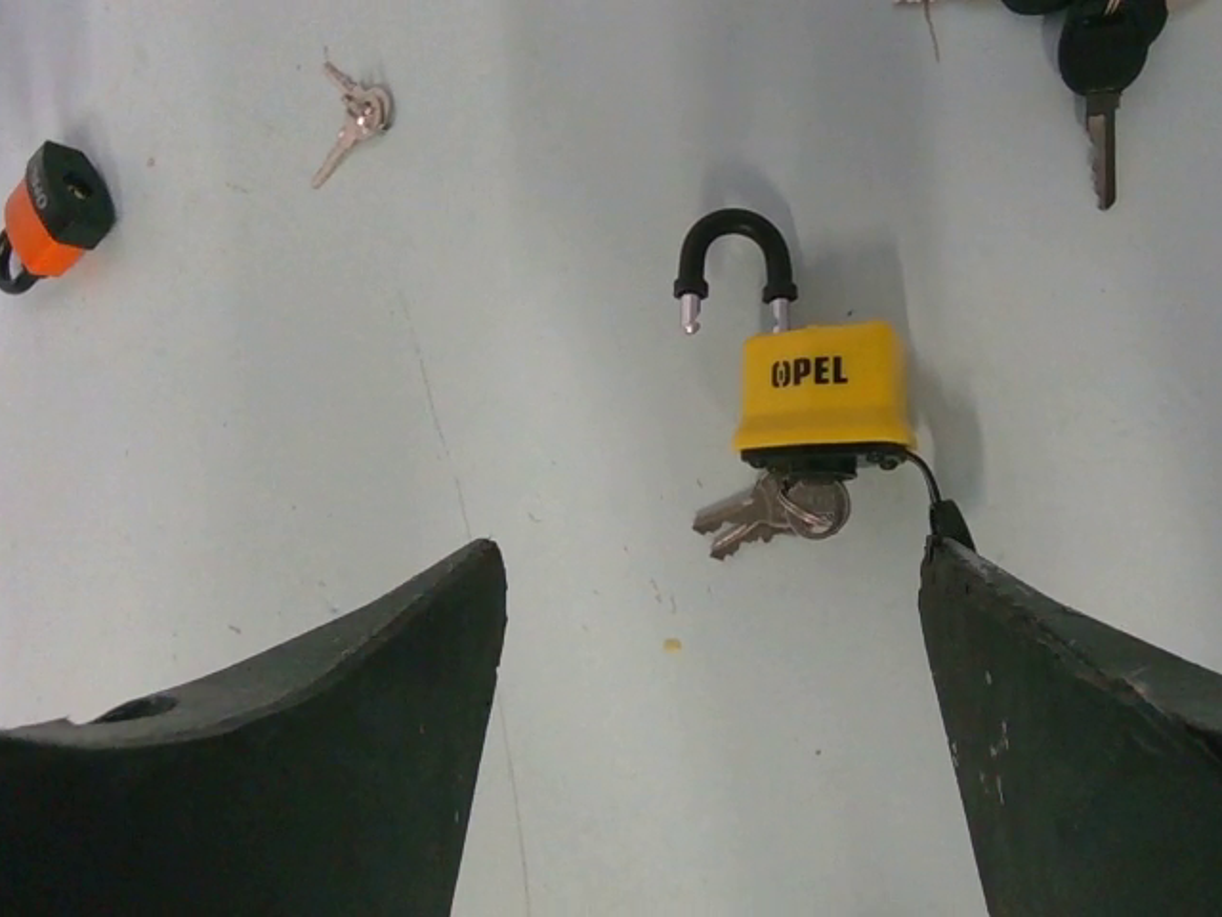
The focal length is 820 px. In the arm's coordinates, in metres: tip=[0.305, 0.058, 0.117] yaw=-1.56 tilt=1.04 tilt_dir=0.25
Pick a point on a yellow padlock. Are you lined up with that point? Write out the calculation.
Yellow padlock: at (823, 425)
Going straight down, the gripper lands at: (842, 556)
Gap right in the picture ~ 0.003 m
Gap up in the picture ~ 0.035 m
Picture right, in the arm's axes = (cos(yaw), sin(yaw)) = (cos(-1.56), sin(-1.56)) = (0.011, -1.000)
Picture up, in the arm's axes = (-sin(yaw), cos(yaw)) = (1.000, 0.011)
Move = gap right * picture right + gap up * picture up = 0.003 * (0.011, -1.000) + 0.035 * (1.000, 0.011) = (0.035, -0.003) m
New position = tip + move = (0.305, 0.058) + (0.035, -0.003) = (0.340, 0.055) m
Distance to move = sqrt(0.035**2 + (-0.003)**2) = 0.035 m
Lined up (within 0.02 m)? 0.035 >= 0.02, so no
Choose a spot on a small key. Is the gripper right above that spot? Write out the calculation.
Small key: at (367, 100)
Going straight down, the gripper lands at: (842, 556)
Gap right in the picture ~ -0.179 m
Gap up in the picture ~ 0.175 m
Picture right, in the arm's axes = (cos(yaw), sin(yaw)) = (cos(-1.56), sin(-1.56)) = (0.011, -1.000)
Picture up, in the arm's axes = (-sin(yaw), cos(yaw)) = (1.000, 0.011)
Move = gap right * picture right + gap up * picture up = -0.179 * (0.011, -1.000) + 0.175 * (1.000, 0.011) = (0.173, 0.181) m
New position = tip + move = (0.305, 0.058) + (0.173, 0.181) = (0.478, 0.239) m
Distance to move = sqrt(0.173**2 + 0.181**2) = 0.250 m
Lined up (within 0.02 m)? 0.250 >= 0.02, so no
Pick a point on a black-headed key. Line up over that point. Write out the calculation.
Black-headed key: at (1098, 71)
Going straight down, the gripper lands at: (842, 556)
Gap right in the picture ~ 0.075 m
Gap up in the picture ~ 0.130 m
Picture right, in the arm's axes = (cos(yaw), sin(yaw)) = (cos(-1.56), sin(-1.56)) = (0.011, -1.000)
Picture up, in the arm's axes = (-sin(yaw), cos(yaw)) = (1.000, 0.011)
Move = gap right * picture right + gap up * picture up = 0.075 * (0.011, -1.000) + 0.130 * (1.000, 0.011) = (0.131, -0.074) m
New position = tip + move = (0.305, 0.058) + (0.131, -0.074) = (0.436, -0.016) m
Distance to move = sqrt(0.131**2 + (-0.074)**2) = 0.150 m
Lined up to begin with (within 0.02 m)? 0.150 >= 0.02, so no
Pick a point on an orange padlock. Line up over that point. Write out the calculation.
Orange padlock: at (58, 205)
Going straight down, the gripper lands at: (842, 556)
Gap right in the picture ~ -0.327 m
Gap up in the picture ~ 0.148 m
Picture right, in the arm's axes = (cos(yaw), sin(yaw)) = (cos(-1.56), sin(-1.56)) = (0.011, -1.000)
Picture up, in the arm's axes = (-sin(yaw), cos(yaw)) = (1.000, 0.011)
Move = gap right * picture right + gap up * picture up = -0.327 * (0.011, -1.000) + 0.148 * (1.000, 0.011) = (0.144, 0.329) m
New position = tip + move = (0.305, 0.058) + (0.144, 0.329) = (0.449, 0.387) m
Distance to move = sqrt(0.144**2 + 0.329**2) = 0.359 m
Lined up to begin with (within 0.02 m)? 0.359 >= 0.02, so no
